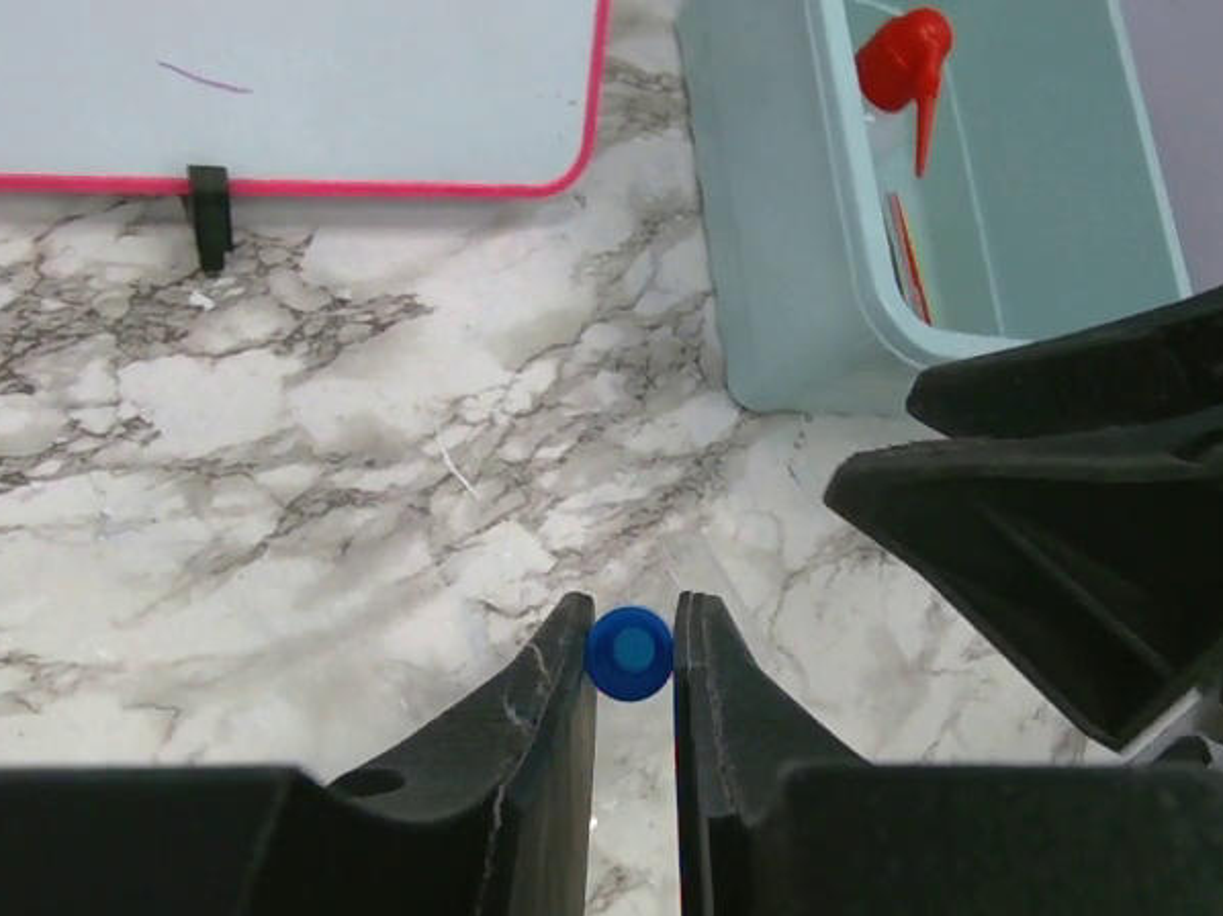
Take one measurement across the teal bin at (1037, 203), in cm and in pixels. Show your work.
Physical size ≈ 23.2 cm
Opposite edges: (703, 219), (1153, 159)
Apparent size = √((1153 - 703)² + (219 - 159)²) = 454 px
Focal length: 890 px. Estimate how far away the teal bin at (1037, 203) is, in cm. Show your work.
Depth = focal length · physical size / apparent size = 890 · 23.2 / 454 = 45.5 cm
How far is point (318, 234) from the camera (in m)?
0.38
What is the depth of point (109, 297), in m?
0.33
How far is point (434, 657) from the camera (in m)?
0.36
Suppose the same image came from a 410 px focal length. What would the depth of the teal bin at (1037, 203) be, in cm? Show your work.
Depth = focal length · physical size / apparent size = 410 · 23.2 / 454 = 21.0 cm
